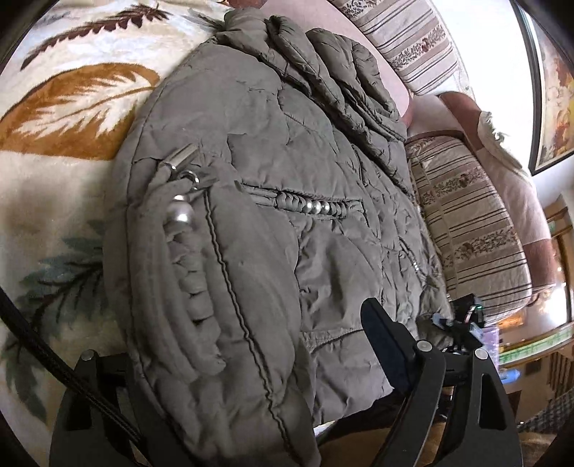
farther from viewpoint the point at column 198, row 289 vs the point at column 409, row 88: The point at column 409, row 88
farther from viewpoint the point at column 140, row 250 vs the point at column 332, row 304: The point at column 332, row 304
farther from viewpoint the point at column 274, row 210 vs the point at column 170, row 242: The point at column 274, row 210
